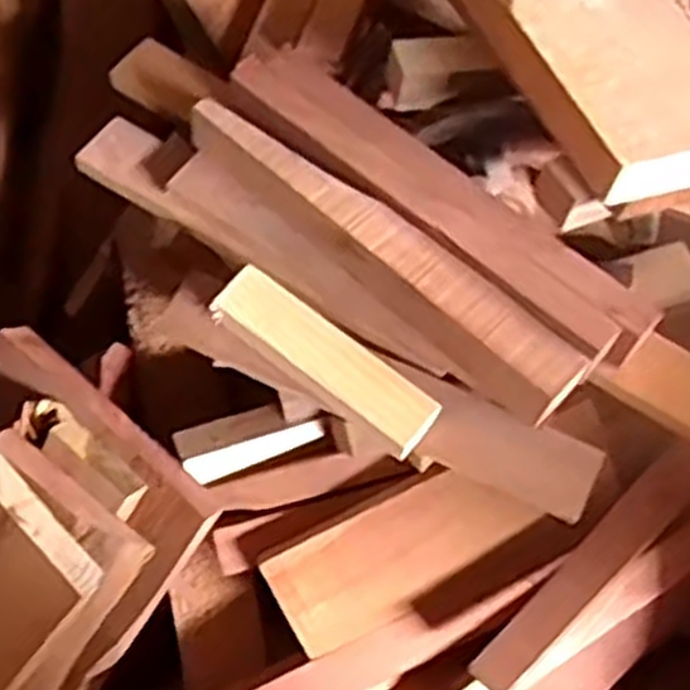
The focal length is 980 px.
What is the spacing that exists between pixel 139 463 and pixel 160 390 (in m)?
0.149

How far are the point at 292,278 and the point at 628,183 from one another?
1.007 feet

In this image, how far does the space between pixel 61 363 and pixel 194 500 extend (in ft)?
0.660

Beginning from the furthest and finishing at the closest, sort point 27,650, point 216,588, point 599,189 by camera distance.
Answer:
point 216,588
point 27,650
point 599,189

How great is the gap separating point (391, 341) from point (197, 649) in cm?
41.2

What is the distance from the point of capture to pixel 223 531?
3.244 ft

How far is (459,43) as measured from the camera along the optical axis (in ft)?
3.234

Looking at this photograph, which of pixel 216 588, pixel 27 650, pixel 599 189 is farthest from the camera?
pixel 216 588

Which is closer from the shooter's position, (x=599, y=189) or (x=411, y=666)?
(x=599, y=189)

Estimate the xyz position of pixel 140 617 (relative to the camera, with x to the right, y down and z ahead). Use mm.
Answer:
(-220, 294, 1019)

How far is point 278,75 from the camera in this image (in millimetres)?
970

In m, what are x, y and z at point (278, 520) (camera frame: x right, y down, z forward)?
(-0.069, 0.180, 0.990)

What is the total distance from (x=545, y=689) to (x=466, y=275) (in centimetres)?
51.1

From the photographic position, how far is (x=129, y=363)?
108.4cm

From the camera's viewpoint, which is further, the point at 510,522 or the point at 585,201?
the point at 510,522

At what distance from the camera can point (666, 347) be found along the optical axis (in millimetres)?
917

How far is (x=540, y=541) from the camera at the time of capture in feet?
3.323

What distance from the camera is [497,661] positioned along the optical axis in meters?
0.925

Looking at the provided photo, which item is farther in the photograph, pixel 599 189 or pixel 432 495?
pixel 432 495

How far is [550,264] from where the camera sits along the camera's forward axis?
88.7cm

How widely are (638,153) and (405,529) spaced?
15.84 inches

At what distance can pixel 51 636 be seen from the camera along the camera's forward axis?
2.978 feet

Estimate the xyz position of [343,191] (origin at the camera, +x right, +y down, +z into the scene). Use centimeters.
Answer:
(-0.3, -14.0, 92.9)
